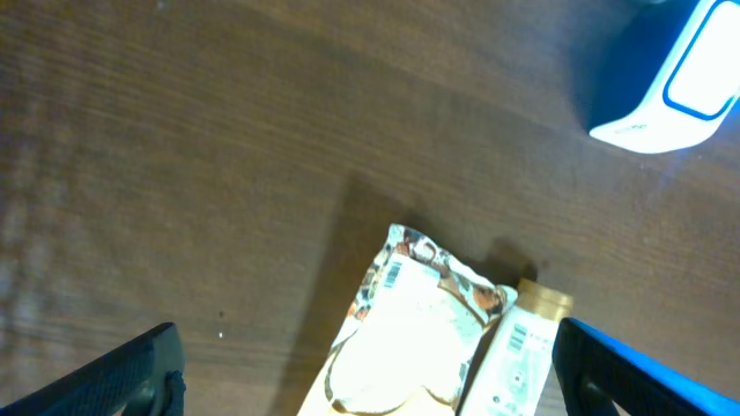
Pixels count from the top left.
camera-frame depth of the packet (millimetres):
307
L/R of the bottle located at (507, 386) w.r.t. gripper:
right
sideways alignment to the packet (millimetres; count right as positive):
47
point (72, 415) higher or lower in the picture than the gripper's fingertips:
lower
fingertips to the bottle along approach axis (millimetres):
154
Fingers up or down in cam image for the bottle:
down
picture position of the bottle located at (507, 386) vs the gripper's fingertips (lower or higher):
lower
